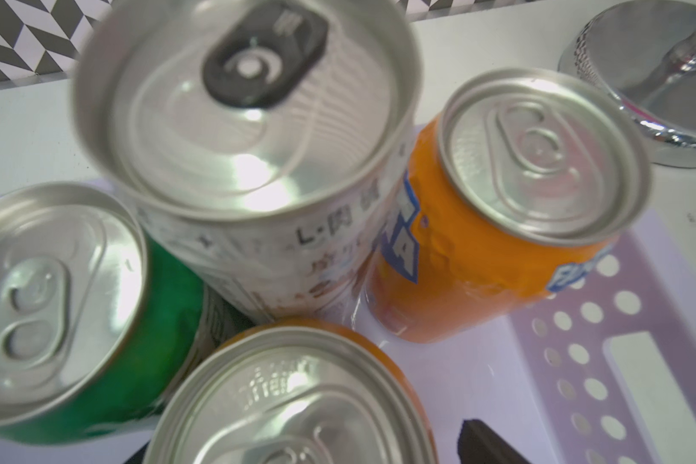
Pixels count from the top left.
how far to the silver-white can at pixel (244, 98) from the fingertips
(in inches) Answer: 3.6 inches
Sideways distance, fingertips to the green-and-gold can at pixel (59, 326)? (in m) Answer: Left by 0.057 metres
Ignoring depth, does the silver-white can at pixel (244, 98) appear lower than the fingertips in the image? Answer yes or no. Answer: No
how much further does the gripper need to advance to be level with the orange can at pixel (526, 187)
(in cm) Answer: 1.4 centimetres
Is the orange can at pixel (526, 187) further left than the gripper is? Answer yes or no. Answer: No
